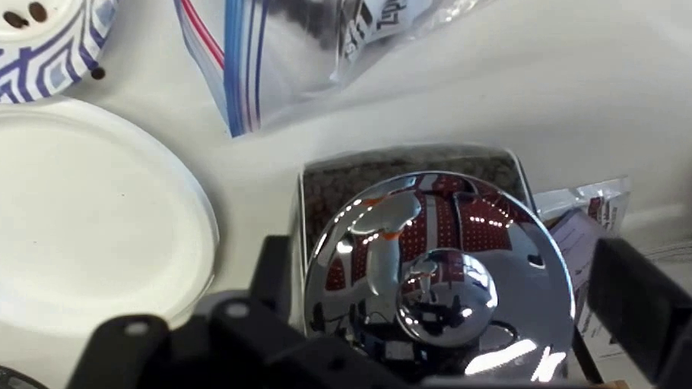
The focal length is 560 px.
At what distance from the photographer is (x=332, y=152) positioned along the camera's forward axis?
15.50 inches

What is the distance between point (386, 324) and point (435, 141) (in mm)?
173

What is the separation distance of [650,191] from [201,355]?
41.6cm

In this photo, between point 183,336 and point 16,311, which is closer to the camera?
point 183,336

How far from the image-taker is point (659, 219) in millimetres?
449

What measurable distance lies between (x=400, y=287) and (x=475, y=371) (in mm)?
50

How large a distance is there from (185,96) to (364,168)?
0.432 ft

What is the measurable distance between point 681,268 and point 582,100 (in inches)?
7.87

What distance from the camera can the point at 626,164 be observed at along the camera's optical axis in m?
0.416

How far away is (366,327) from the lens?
0.850 ft

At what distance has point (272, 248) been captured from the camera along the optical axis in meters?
0.146

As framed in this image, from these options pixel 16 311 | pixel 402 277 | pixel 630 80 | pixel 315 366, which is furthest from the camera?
pixel 16 311

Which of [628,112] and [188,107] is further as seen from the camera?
[628,112]

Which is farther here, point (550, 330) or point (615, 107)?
point (615, 107)

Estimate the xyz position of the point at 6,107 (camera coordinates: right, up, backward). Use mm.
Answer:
(-207, 53, -336)

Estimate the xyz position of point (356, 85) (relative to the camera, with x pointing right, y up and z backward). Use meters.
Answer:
(0.007, 0.071, -0.364)

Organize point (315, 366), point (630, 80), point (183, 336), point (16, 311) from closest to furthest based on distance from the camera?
point (315, 366), point (183, 336), point (630, 80), point (16, 311)

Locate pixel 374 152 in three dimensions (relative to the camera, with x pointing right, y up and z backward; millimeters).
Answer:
(17, 26, -341)

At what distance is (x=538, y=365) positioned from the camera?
0.259 meters

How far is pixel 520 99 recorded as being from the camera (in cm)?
37.8

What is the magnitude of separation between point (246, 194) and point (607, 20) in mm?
265

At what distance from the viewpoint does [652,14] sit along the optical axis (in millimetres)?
349

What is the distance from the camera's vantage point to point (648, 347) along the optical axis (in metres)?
0.133
